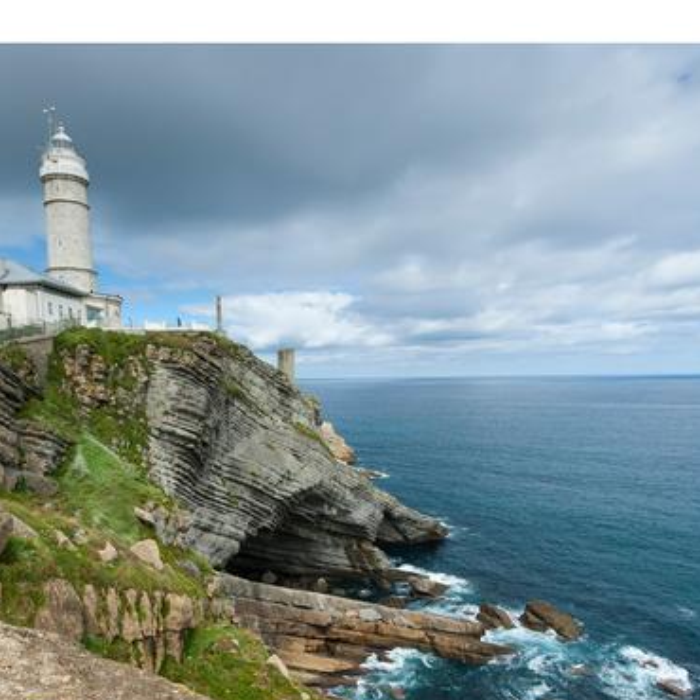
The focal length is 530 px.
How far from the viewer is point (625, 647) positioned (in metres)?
32.1

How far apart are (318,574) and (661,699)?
81.9 ft

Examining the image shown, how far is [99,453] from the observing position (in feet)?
94.3

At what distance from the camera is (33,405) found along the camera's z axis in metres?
29.1

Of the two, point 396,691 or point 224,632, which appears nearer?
point 224,632

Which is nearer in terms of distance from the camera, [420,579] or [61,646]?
[61,646]

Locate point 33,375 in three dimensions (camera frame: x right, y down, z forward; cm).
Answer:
(-1920, 155, 3054)

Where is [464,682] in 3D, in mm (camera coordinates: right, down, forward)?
(6592, 18936, 28029)

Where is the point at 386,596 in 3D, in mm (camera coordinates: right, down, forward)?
(2901, 19225, 38838)

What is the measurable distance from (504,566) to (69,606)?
39.9 meters

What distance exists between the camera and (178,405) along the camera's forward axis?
34.2 meters

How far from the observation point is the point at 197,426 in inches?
1356

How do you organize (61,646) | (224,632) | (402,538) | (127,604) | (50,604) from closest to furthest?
(61,646) → (50,604) → (127,604) → (224,632) → (402,538)

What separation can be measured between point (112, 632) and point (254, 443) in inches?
1019

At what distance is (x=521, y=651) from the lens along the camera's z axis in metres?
31.2

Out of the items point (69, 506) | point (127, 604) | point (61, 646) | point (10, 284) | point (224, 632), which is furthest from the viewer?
point (10, 284)

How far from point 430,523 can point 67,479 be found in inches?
1378

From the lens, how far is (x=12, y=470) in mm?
22841

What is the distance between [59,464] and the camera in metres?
26.4

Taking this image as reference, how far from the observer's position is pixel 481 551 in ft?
156

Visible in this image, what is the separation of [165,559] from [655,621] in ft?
111

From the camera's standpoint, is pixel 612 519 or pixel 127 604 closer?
pixel 127 604

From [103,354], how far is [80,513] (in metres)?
14.4
